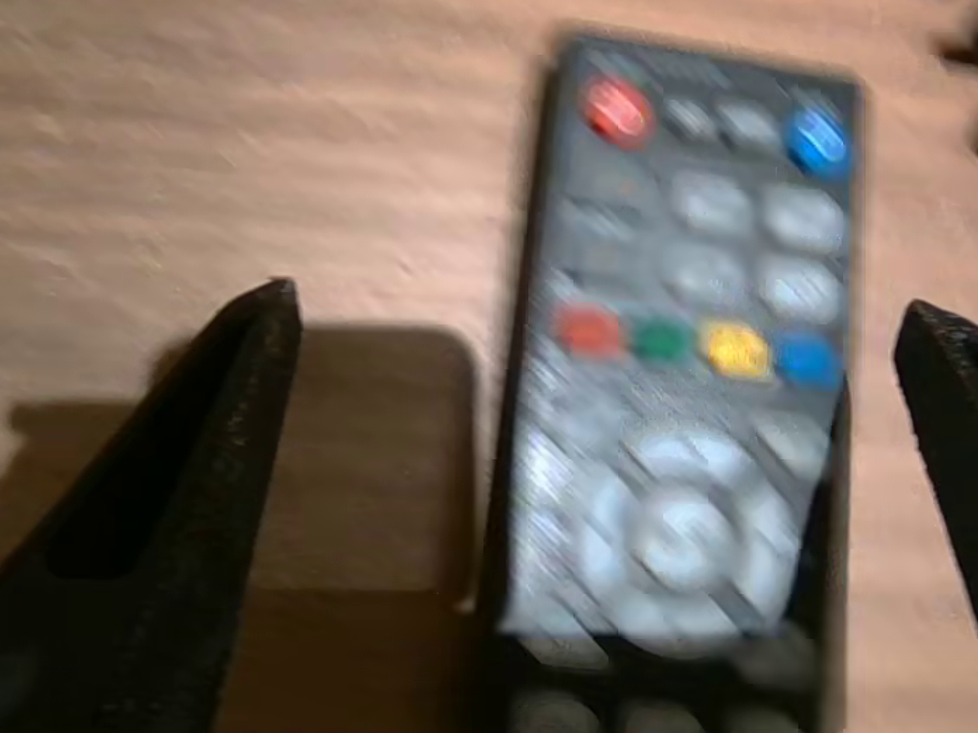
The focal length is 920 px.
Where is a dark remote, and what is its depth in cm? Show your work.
Pixel: (662, 597)
Opposite edges: (501, 433), (845, 443)
Apparent size = √((845 − 501)² + (443 − 433)²) = 344 px
Real size ≈ 4.6 cm
Distance from the camera = focal length × real size ÷ apparent size = 920 × 4.6 ÷ 344 = 12.3 cm
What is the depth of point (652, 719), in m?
0.11
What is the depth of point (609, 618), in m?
0.11
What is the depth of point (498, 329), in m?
0.14
